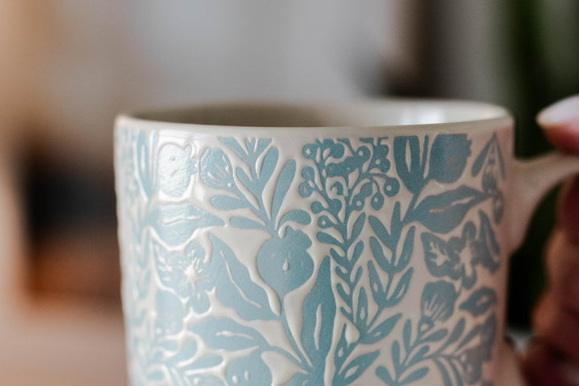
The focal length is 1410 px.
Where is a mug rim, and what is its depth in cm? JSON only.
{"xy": [360, 108], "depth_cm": 35.1}
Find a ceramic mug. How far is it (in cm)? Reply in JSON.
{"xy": [329, 310], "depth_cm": 28.5}
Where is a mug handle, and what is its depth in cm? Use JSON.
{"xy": [508, 366], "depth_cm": 32.2}
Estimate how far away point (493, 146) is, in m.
0.296
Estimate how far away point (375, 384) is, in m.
0.290
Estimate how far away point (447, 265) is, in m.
0.292
